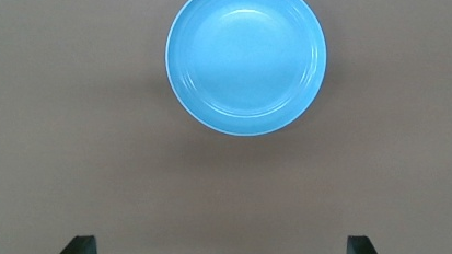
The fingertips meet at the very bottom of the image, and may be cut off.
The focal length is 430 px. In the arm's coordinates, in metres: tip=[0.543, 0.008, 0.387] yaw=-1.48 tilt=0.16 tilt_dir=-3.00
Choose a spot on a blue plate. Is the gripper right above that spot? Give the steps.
Blue plate: at (244, 46)
Where the gripper would land: (238, 57)
Gap right in the picture ≈ 0.007 m
Gap up in the picture ≈ 0.014 m
Picture right, in the arm's axes = (cos(yaw), sin(yaw)) = (cos(-1.48), sin(-1.48)) = (0.091, -0.996)
Picture up, in the arm's axes = (-sin(yaw), cos(yaw)) = (0.996, 0.091)
Move = gap right · picture right + gap up · picture up = 0.007 · (0.091, -0.996) + 0.014 · (0.996, 0.091) = (0.015, -0.006) m
New position = tip + move = (0.543, 0.008) + (0.015, -0.006) = (0.558, 0.002) m
Distance to move = √(0.015² + (-0.006)²) = 0.016 m
Lined up (within 0.02 m)? 0.016 < 0.02, so yes
